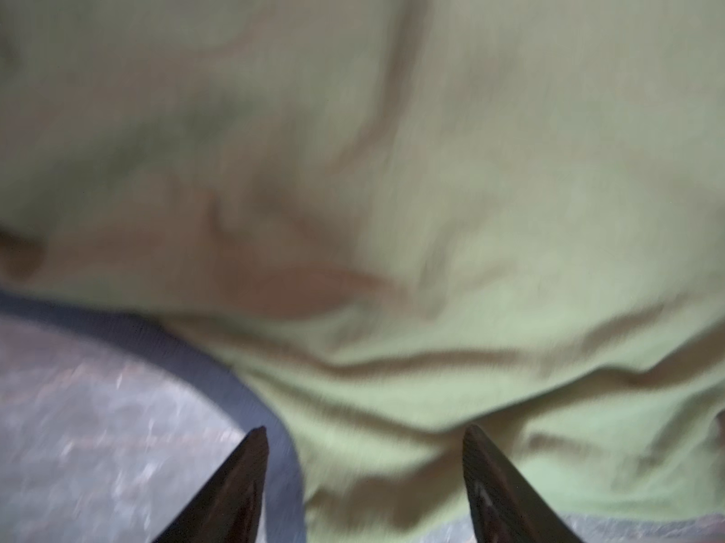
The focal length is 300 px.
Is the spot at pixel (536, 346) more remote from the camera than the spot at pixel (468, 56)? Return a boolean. True
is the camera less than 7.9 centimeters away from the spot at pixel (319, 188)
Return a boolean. False
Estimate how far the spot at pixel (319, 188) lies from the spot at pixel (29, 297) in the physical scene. They're about 11.7 centimeters apart.
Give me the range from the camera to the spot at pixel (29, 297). Estimated at 11.7 centimeters.
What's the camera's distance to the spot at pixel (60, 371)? The camera is 12.3 centimeters from the spot at pixel (60, 371).
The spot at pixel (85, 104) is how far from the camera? Estimated at 11.1 centimeters.
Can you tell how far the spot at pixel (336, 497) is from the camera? I'd estimate 16.9 centimeters.
